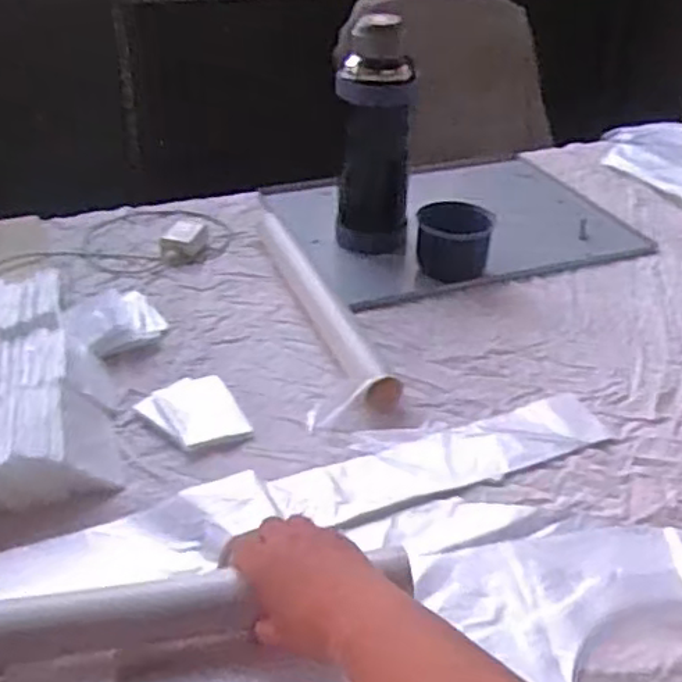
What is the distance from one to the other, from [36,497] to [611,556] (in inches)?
17.25

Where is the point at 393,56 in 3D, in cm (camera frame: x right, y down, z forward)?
(6.0, -32.3, 87.5)

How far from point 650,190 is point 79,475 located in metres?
0.866

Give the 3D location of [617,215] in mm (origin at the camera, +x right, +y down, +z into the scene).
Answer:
(370, -168, 1048)

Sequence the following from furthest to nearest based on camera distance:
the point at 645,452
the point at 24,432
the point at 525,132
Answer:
the point at 525,132
the point at 645,452
the point at 24,432

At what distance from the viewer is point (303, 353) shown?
0.788 metres

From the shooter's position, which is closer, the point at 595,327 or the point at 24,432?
the point at 24,432

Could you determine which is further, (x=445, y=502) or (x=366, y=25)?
(x=366, y=25)

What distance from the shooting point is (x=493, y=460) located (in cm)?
66.7

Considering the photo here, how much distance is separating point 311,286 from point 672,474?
397 mm

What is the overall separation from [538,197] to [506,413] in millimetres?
485

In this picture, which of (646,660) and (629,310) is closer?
(646,660)

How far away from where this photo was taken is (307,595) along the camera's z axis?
43.8cm

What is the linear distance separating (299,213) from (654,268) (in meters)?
0.453

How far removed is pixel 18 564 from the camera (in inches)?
22.33

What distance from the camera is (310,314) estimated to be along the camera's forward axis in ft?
2.714

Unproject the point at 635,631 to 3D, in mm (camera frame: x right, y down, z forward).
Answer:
(194, 191, 524)

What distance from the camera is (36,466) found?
0.587 m

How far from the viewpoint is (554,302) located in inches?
34.84

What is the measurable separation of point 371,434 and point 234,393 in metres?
0.135

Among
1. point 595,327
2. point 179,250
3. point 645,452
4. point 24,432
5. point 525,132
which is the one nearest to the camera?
point 24,432

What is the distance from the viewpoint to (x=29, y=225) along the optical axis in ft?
3.306

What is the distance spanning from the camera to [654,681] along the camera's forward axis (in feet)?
1.660
